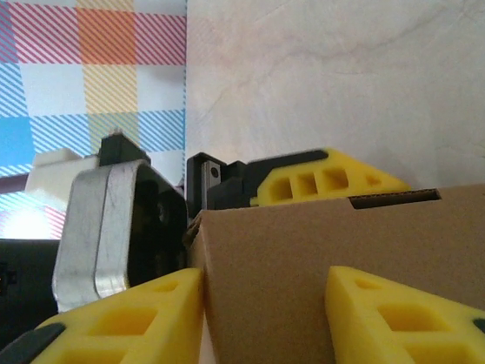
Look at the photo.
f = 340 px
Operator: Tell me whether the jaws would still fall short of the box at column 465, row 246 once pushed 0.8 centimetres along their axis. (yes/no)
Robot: yes
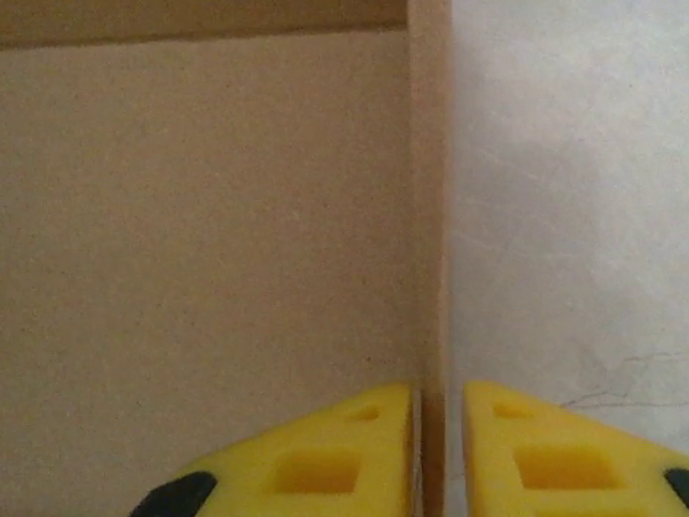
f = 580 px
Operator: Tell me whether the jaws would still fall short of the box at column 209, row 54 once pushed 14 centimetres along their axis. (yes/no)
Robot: no
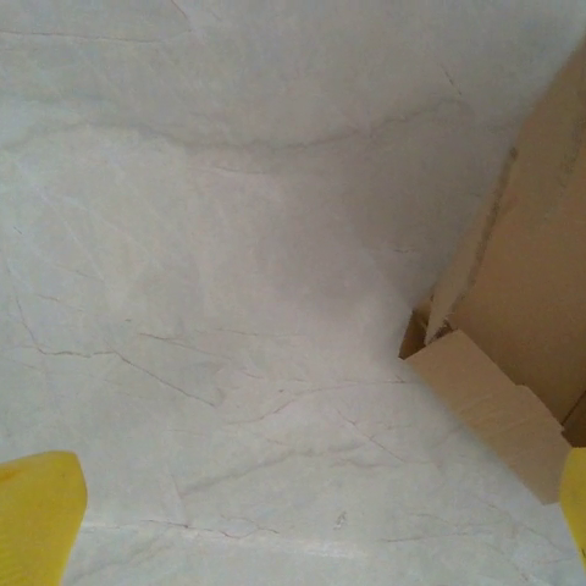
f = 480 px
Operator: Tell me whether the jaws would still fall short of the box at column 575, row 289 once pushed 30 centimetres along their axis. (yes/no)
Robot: no
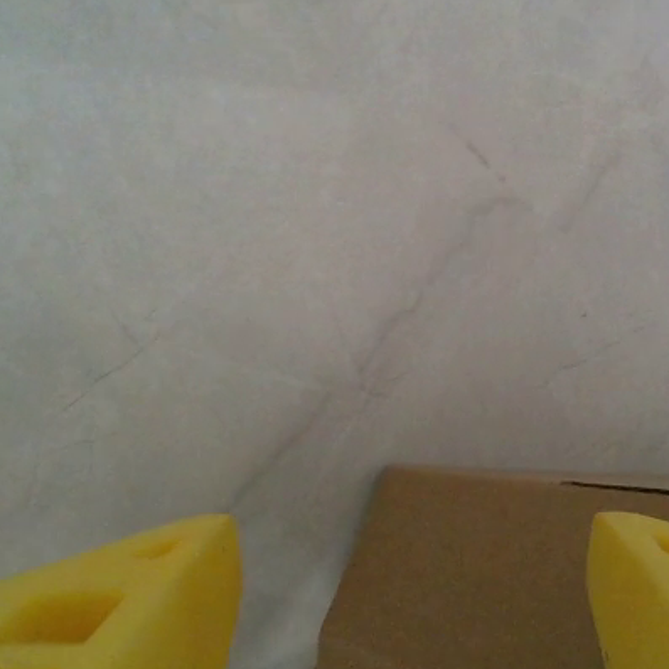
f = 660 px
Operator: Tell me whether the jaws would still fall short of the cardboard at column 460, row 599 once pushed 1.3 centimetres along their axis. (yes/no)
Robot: yes
